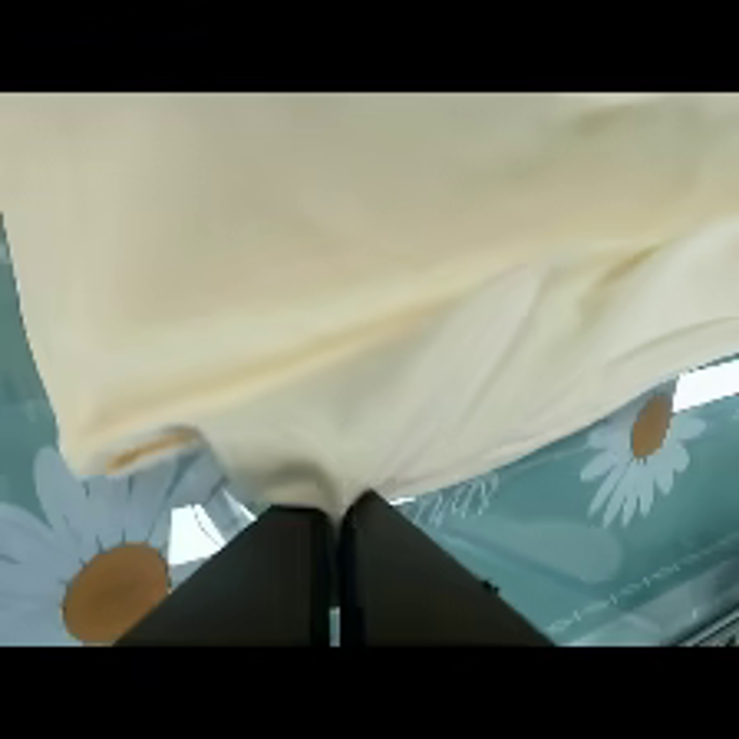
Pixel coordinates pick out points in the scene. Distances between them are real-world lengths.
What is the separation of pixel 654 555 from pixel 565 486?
0.13 metres

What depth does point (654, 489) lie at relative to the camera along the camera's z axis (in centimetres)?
47.3

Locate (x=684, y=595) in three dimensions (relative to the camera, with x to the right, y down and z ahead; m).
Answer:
(0.234, 0.147, 0.545)

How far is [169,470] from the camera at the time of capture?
26.8 cm

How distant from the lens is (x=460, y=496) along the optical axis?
14.43 inches

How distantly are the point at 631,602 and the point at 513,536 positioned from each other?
0.497 feet

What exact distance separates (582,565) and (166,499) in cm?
27.4

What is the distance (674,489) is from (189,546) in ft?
1.08

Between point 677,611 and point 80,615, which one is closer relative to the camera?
point 80,615

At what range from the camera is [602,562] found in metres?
0.46

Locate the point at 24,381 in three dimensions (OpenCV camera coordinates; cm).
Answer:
(-9.2, 0.0, 22.9)

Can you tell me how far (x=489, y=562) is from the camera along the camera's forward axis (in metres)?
0.40

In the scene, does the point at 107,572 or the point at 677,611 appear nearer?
the point at 107,572

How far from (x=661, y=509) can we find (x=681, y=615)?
116mm

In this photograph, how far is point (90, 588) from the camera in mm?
264

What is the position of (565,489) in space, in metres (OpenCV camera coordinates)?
(0.116, 0.057, 0.416)

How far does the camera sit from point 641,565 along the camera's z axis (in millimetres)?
494

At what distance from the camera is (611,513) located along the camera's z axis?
1.484 feet

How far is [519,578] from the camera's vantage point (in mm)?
418

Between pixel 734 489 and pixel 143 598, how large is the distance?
0.42 m
